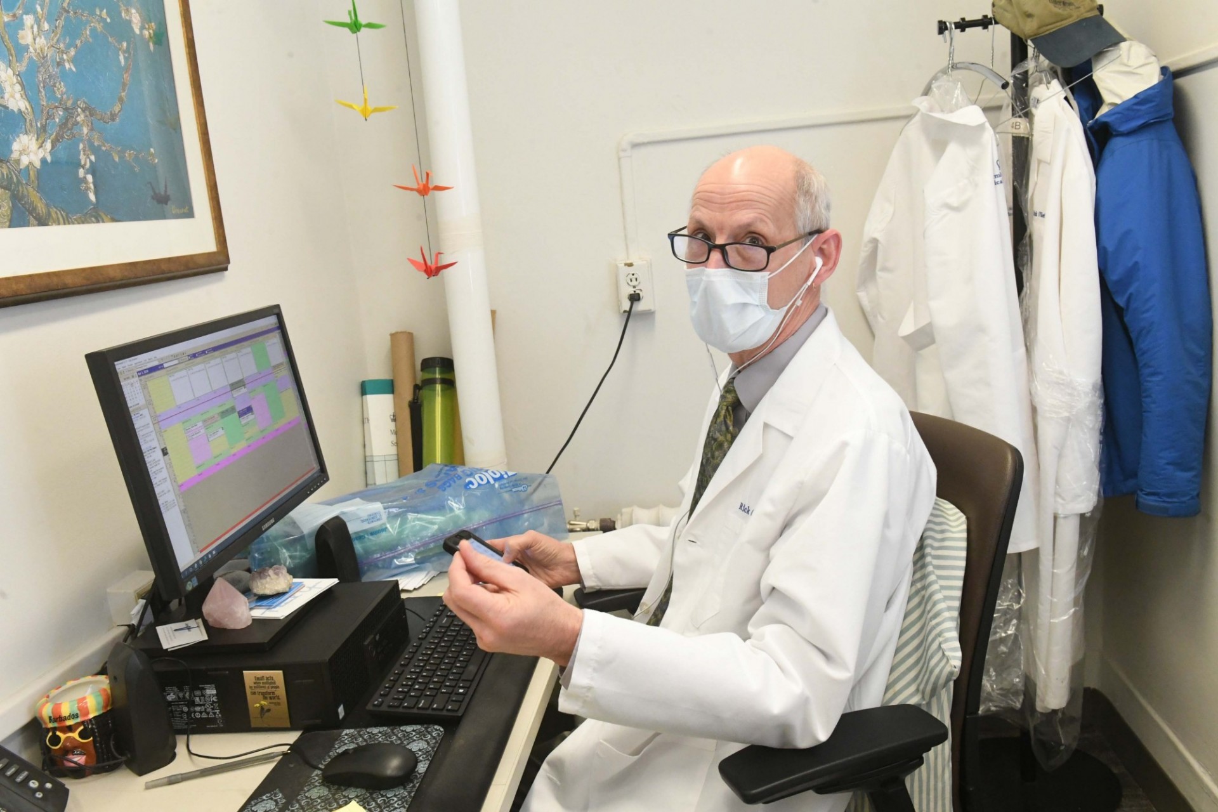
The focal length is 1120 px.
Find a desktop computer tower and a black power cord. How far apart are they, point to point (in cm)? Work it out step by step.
Desktop computer tower: at (291, 666), depth ≈ 134.1 cm
Black power cord: at (604, 376), depth ≈ 236.9 cm
Gap across the image ≈ 52.8 cm
Depth gap = 236.9 - 134.1 = 102.8 cm
Straight-line distance = √(gap across the image² + depth gap²) = √(52.8² + 102.8²) = 115.6 cm
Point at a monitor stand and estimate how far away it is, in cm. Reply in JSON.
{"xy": [222, 635], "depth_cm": 138.2}
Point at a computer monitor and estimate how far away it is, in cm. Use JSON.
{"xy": [207, 439], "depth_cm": 140.8}
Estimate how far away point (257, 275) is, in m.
1.932
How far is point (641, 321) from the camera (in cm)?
233.1
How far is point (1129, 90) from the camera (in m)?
1.806
